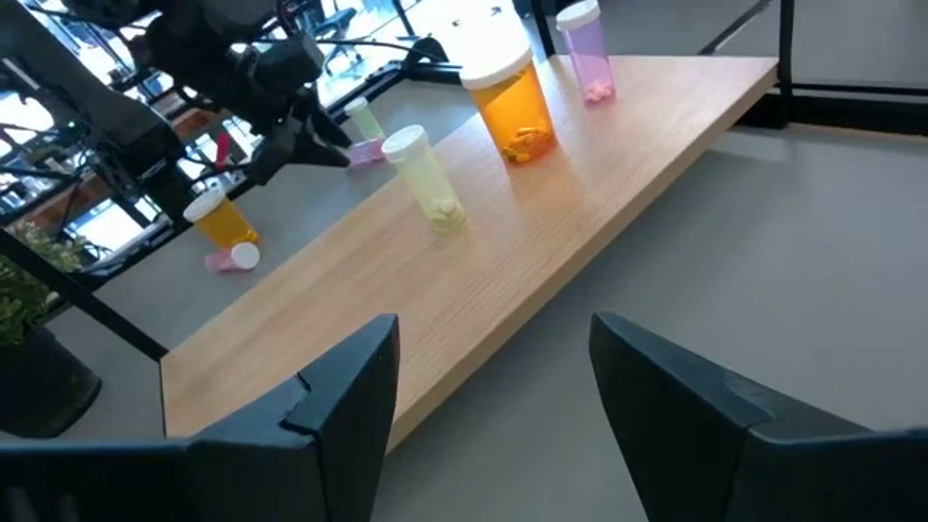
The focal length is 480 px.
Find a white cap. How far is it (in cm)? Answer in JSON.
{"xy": [408, 139], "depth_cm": 25.8}
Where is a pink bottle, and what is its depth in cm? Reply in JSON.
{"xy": [601, 93], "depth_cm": 32.1}
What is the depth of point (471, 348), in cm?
21.5
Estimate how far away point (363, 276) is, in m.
0.293
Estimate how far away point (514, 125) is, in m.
0.291
